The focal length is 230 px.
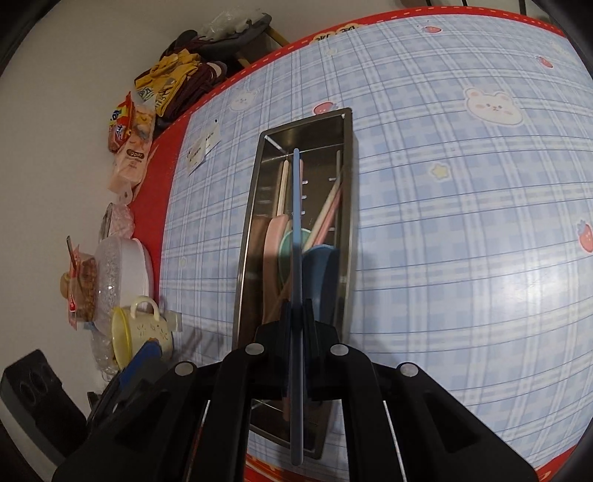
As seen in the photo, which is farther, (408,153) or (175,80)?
(175,80)

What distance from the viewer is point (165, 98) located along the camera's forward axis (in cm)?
49.9

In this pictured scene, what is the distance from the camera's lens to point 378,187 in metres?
0.179

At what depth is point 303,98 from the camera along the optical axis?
0.805 feet

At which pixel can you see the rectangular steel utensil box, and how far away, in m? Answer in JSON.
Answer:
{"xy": [255, 208], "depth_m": 0.198}

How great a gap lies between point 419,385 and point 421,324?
0.330 ft

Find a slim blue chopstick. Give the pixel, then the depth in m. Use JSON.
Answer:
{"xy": [297, 230], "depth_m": 0.149}

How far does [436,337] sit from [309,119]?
0.674ft

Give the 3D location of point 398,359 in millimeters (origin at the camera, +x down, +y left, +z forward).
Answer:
(85, -79, 145)

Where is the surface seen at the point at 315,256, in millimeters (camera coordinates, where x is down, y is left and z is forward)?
(7, -14, 160)

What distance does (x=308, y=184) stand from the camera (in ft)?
0.711

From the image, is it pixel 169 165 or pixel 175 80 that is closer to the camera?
pixel 169 165

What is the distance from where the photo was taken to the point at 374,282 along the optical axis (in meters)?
0.168

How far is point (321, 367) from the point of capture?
74 millimetres

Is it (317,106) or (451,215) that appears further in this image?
(317,106)

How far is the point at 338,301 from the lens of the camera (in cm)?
13.9

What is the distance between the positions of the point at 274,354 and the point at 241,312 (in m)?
0.109

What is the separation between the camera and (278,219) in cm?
20.1

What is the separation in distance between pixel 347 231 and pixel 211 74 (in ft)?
2.293
